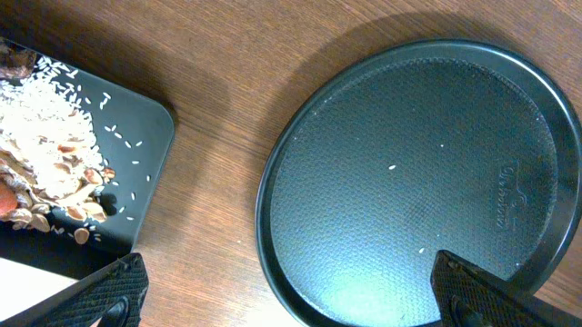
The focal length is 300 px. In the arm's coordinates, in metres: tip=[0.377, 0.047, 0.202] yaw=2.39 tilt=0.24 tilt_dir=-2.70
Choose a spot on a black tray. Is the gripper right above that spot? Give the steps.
Black tray: pixel (423, 163)
Where the gripper would land: (273, 151)
Error right in the picture ~ 0.163 m
Error up in the picture ~ -0.018 m
Picture right, in the arm's axes = (cos(yaw), sin(yaw)) = (cos(2.39), sin(2.39)) = (-0.731, 0.683)
Picture up, in the arm's axes = (-sin(yaw), cos(yaw)) = (-0.683, -0.731)
Move = error right * picture right + error up * picture up = 0.163 * (-0.731, 0.683) + (-0.018) * (-0.683, -0.731) = (-0.107, 0.124) m
Target = tip + move = (0.377, 0.047) + (-0.107, 0.124) = (0.270, 0.171) m
Distance to move = sqrt((-0.107)**2 + 0.124**2) = 0.164 m
Lined up (within 0.02 m)? 0.164 >= 0.02, so no
